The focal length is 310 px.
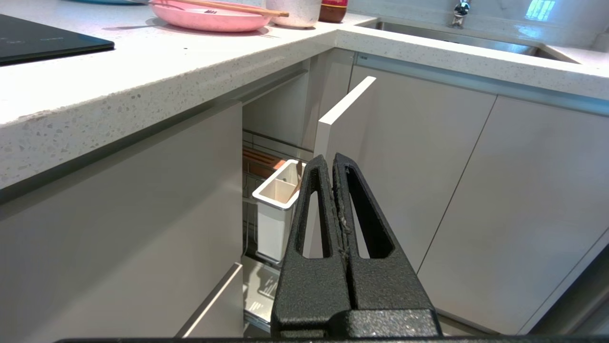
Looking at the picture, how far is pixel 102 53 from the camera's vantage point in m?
0.319

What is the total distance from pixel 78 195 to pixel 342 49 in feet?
1.949

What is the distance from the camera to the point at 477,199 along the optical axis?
2.416 ft

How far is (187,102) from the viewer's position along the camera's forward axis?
32.1 cm

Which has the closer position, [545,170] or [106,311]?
[106,311]

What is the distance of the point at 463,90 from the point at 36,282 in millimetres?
723

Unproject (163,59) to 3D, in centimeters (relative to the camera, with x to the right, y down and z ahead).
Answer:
(-14.8, -12.5, 32.9)

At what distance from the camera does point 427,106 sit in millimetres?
681

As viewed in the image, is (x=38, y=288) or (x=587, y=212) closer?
(x=38, y=288)

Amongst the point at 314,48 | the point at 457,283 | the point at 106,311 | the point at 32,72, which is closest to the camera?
the point at 32,72

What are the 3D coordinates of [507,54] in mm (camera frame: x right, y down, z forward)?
(413, -246, 613)

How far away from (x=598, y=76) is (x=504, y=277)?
0.522 m

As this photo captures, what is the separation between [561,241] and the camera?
0.709 meters

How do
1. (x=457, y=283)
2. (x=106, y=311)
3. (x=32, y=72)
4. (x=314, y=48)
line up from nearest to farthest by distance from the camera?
(x=32, y=72) → (x=106, y=311) → (x=314, y=48) → (x=457, y=283)

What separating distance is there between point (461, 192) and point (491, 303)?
37.0cm

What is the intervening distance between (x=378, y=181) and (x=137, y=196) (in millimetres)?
616

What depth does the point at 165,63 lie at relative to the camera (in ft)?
1.041

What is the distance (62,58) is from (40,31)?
3.28 inches

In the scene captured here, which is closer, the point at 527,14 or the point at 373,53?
the point at 373,53

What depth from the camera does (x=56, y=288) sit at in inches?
10.76

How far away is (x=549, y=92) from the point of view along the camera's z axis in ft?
1.908

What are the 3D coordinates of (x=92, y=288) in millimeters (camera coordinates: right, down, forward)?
(-212, 113, 310)

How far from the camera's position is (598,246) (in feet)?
2.254
